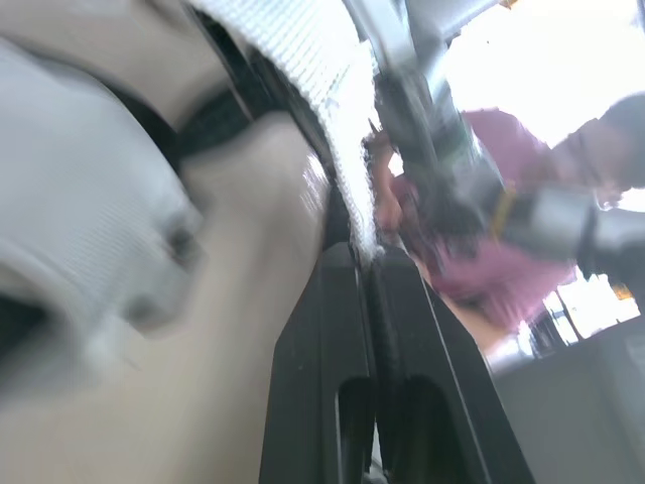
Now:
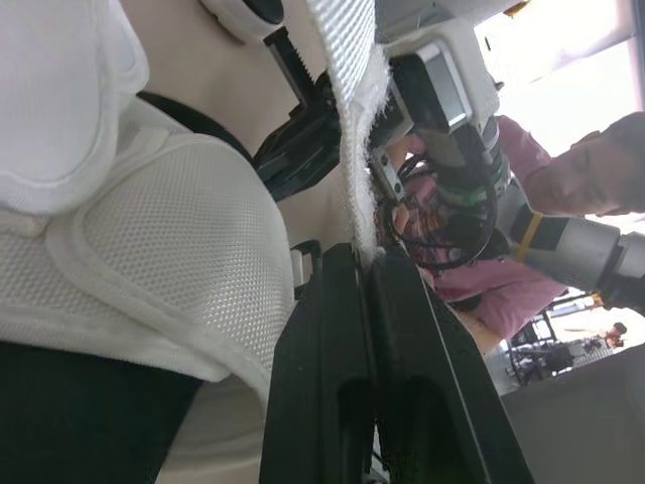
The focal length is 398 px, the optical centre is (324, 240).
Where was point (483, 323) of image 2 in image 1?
[488, 320]
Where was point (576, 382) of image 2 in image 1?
[557, 364]
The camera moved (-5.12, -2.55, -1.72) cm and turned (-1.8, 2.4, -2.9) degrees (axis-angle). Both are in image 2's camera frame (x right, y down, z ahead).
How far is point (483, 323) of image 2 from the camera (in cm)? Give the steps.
Match in image 1: (488, 320)
Lens distortion: small
With the camera's turn undone = (488, 320) rotated by (1.8, -2.4, 2.9) degrees = (464, 313)
Parallax in x = 464 - 483 = -19 px
Pixels from centre = 464 - 324 = 140 px
Depth = (focal length × move right - pixels from centre × move ahead) / parallax = (398 × (-5.12) - 140 × (-1.72)) / (-19) = (-2037.76 - (-240.8)) / (-19) = -1796.96 / (-19) = 94.6 cm
